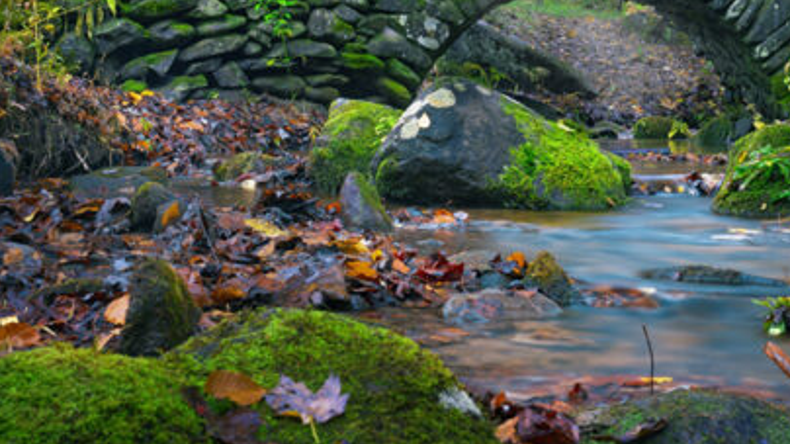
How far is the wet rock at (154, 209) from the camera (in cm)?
481.2
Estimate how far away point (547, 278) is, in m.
4.03
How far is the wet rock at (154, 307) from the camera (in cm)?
249.8
